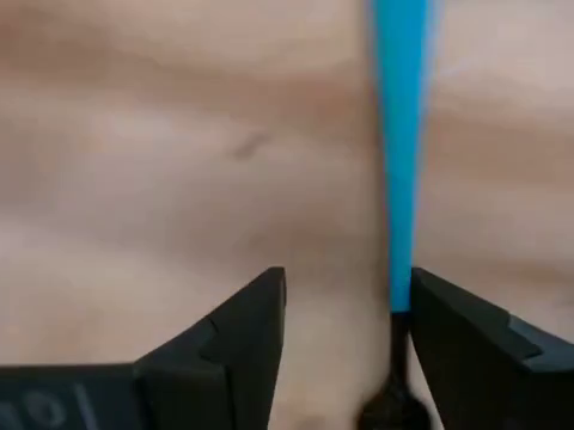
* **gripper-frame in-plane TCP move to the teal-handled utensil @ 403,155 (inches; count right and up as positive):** +0.3, +1.5
